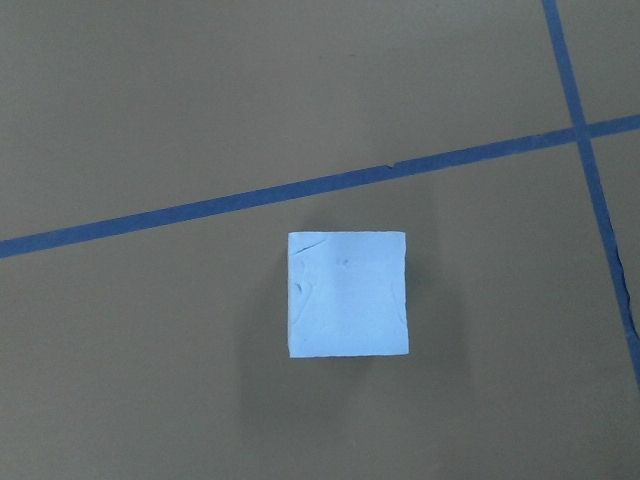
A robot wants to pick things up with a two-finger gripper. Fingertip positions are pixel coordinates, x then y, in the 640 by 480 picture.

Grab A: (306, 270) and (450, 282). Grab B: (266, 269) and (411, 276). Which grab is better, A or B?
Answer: B

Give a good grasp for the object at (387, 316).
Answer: [[268, 290], [410, 290]]

